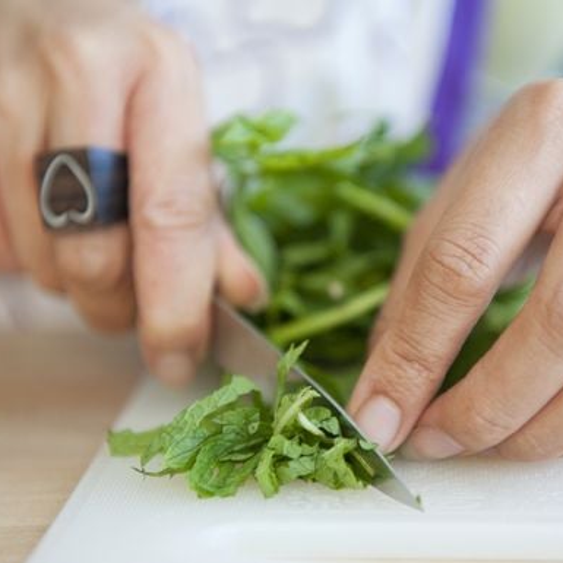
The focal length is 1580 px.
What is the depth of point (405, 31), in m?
0.511
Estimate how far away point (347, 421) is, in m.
0.323
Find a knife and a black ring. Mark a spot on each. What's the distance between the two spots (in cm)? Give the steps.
Knife: at (261, 369), depth ≈ 36.7 cm
Black ring: at (82, 187), depth ≈ 38.1 cm
Difference across the image ≈ 6.1 cm
Depth difference = 38.1 - 36.7 = 1.4 cm
Distance = √(difference across the image² + depth difference²) = √(6.1² + 1.4²) = 6.3 cm
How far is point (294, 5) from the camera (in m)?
0.487
